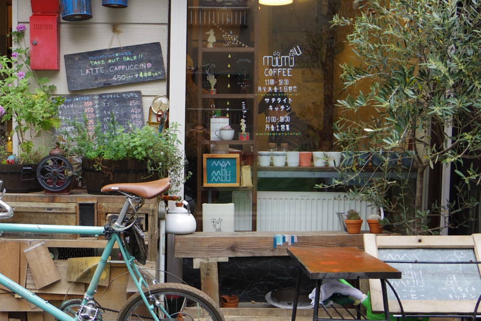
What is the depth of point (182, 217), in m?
4.742
